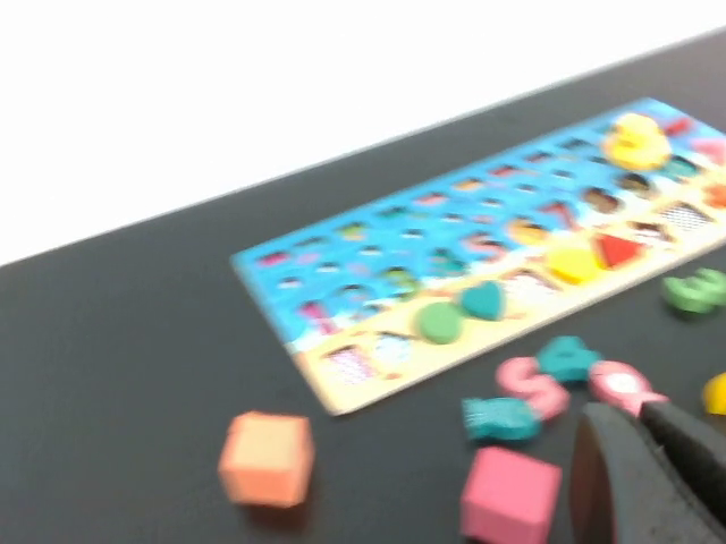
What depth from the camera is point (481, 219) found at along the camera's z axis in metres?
0.596

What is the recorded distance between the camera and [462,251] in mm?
564

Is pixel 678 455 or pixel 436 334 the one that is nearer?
pixel 678 455

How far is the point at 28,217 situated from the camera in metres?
0.596

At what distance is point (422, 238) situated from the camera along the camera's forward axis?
581mm

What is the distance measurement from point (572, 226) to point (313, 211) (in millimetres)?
227

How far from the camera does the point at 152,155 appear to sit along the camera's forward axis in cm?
61.8

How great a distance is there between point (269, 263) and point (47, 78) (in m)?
0.223

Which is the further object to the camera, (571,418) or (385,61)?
(385,61)

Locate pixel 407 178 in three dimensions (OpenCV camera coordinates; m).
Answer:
(0.041, -0.097, 0.664)

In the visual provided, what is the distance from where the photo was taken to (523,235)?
1.885 ft

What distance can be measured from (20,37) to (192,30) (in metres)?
0.129

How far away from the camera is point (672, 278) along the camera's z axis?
0.524m

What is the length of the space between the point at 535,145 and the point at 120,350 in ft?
1.420

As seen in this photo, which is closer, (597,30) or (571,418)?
(571,418)

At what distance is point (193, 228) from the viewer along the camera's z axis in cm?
62.1

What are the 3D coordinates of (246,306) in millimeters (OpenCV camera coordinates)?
(-93, 22, 537)

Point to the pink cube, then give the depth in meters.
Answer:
[508,496], 0.360 meters
